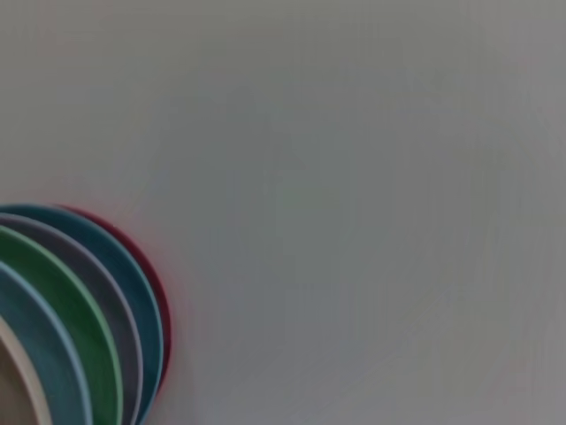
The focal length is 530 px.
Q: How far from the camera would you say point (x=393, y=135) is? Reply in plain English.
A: Relative to the camera, point (x=393, y=135) sits at a depth of 37cm.
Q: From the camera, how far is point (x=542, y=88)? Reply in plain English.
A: From the viewpoint of this photo, point (x=542, y=88) is 34cm away.
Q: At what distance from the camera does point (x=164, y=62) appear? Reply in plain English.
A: The camera's distance to point (x=164, y=62) comes out to 38cm.
